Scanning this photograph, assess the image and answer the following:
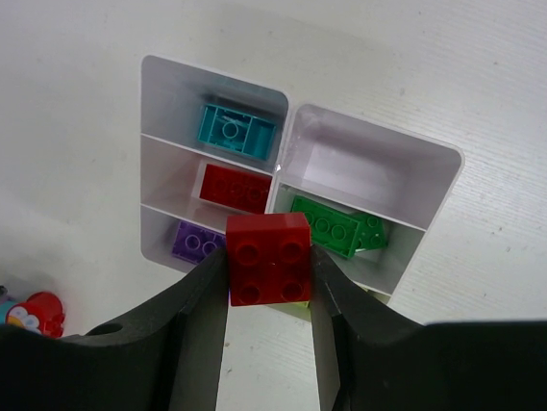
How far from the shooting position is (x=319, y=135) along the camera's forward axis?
32.6cm

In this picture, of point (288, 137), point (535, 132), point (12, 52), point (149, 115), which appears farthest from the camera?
point (12, 52)

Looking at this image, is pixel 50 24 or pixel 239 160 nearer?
pixel 239 160

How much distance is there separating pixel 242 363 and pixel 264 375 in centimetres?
2.4

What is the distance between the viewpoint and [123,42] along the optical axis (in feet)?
1.193

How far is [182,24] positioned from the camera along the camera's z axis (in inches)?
13.85

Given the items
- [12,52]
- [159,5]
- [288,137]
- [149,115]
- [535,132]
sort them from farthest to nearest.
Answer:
[12,52] > [159,5] > [535,132] > [149,115] > [288,137]

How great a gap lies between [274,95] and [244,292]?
0.415ft

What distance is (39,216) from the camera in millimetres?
396

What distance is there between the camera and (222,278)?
12.6 cm

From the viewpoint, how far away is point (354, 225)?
12.03 inches

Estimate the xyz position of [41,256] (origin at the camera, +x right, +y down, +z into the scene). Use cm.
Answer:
(-24.2, 5.3, 39.9)

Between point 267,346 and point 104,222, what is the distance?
0.202 metres

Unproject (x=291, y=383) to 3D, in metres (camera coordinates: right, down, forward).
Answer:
(0.018, 0.170, 0.361)

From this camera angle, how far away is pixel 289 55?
0.336 metres

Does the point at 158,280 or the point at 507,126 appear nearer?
the point at 507,126

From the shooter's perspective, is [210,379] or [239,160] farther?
[239,160]

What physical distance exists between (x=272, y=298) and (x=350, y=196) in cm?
20.2

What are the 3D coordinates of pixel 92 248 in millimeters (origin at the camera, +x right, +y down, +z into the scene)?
(-183, 44, 388)

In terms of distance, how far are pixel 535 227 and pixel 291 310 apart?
217 millimetres

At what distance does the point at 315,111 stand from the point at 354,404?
0.181 meters

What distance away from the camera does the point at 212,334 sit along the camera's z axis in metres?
0.109

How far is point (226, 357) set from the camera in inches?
14.61
